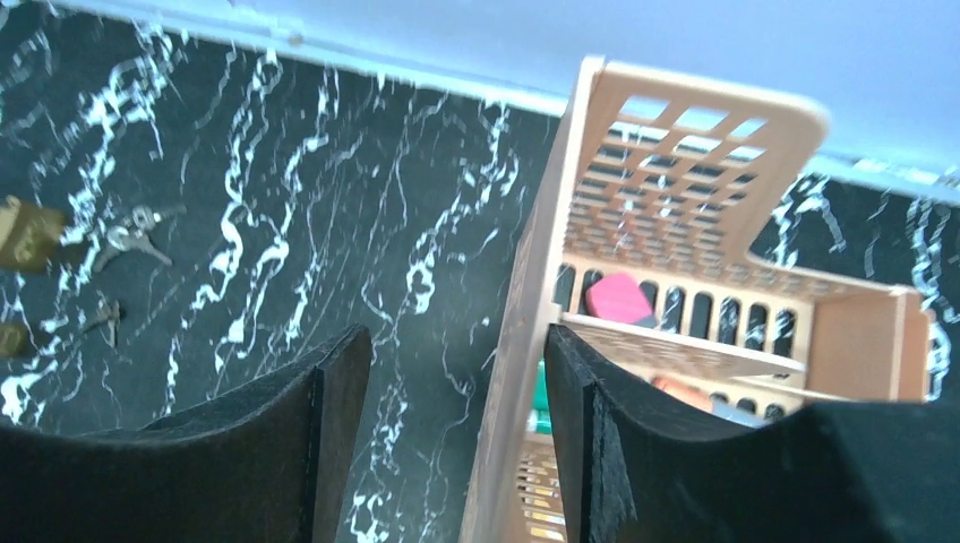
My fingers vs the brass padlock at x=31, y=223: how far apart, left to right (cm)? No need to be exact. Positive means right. -36
